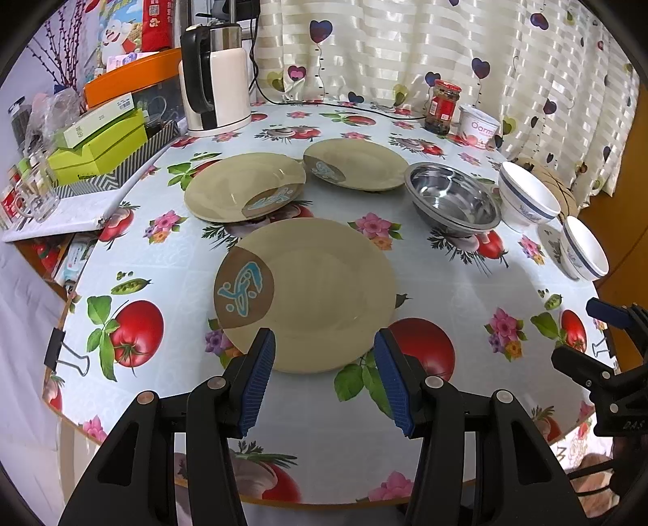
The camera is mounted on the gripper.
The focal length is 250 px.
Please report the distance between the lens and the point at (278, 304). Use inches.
I'd estimate 7.8 inches.
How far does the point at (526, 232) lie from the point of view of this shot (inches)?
It's about 11.2 inches away.
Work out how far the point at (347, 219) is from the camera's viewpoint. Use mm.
It's about 266 millimetres away.
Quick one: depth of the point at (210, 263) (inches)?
It's 8.8 inches away.
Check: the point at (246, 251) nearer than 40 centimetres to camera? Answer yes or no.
yes
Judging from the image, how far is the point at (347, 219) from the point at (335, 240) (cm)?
4.6 centimetres
